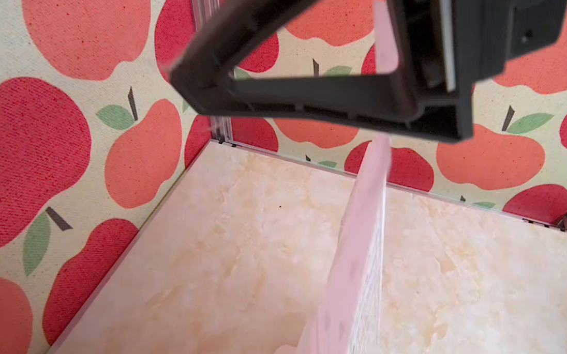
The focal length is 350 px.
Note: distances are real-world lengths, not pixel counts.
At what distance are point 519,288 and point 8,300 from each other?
674 millimetres

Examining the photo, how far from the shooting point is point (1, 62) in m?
0.37

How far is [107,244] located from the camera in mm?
527

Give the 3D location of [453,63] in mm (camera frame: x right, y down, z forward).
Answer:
(38, -23, 76)

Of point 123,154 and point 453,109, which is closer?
point 453,109

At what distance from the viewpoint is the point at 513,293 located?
490 mm

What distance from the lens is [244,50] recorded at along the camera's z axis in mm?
89

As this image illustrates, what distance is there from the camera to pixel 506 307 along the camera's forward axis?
473 millimetres

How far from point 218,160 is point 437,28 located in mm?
626

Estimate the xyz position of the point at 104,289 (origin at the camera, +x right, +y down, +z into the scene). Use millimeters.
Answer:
(-239, 145, 490)

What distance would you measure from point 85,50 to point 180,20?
188 millimetres

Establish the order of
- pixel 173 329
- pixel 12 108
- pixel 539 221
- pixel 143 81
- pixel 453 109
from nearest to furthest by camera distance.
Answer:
1. pixel 453 109
2. pixel 12 108
3. pixel 173 329
4. pixel 143 81
5. pixel 539 221

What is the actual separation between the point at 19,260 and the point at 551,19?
0.50m

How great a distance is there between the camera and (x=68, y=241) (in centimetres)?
46.6

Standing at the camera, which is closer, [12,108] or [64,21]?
[12,108]

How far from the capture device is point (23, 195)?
0.40m

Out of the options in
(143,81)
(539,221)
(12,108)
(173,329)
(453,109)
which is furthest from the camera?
(539,221)

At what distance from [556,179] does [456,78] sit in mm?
698

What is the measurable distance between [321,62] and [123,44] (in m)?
0.30

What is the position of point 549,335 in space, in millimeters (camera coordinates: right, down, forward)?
(384, 214, 442)

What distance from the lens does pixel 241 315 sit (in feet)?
1.51

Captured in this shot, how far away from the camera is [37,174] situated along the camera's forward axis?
416 millimetres

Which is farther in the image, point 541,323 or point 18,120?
point 541,323
